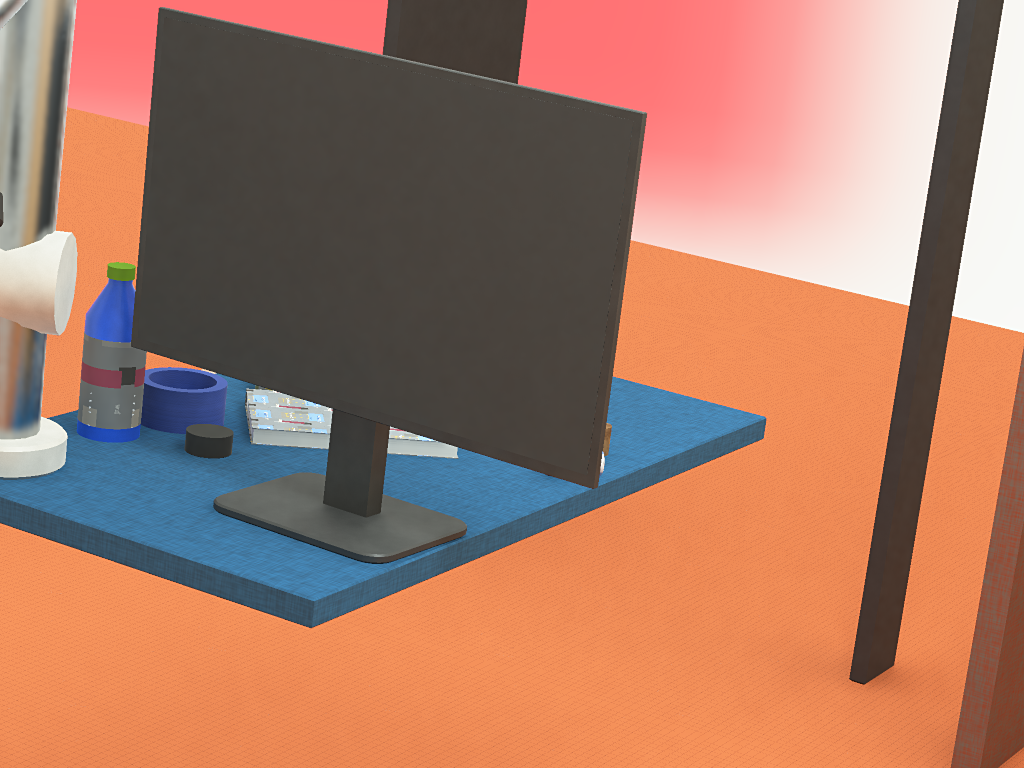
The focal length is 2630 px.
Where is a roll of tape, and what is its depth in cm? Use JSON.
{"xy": [182, 399], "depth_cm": 288.3}
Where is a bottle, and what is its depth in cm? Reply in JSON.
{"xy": [111, 363], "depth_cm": 280.9}
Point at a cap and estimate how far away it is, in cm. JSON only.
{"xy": [209, 441], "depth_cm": 281.4}
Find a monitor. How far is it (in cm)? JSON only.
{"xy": [384, 262], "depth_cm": 258.1}
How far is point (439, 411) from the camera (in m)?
2.572
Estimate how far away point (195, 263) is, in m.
2.716
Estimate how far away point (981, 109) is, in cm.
433.5
